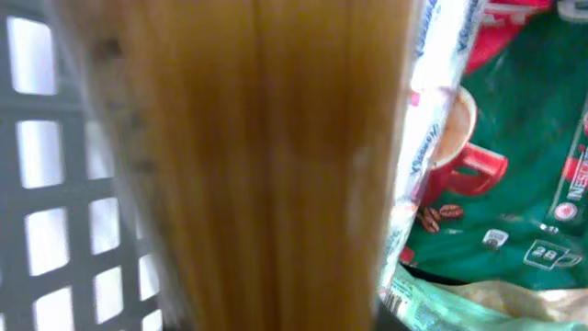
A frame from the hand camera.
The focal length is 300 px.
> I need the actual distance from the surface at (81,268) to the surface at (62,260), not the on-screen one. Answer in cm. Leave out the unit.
1.0
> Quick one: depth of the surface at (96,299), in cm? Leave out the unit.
14.2
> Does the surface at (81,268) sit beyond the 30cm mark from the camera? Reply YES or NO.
NO.
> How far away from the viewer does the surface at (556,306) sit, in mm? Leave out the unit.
151
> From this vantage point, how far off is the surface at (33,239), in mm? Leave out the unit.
117
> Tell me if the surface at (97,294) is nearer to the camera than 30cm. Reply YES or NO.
YES.
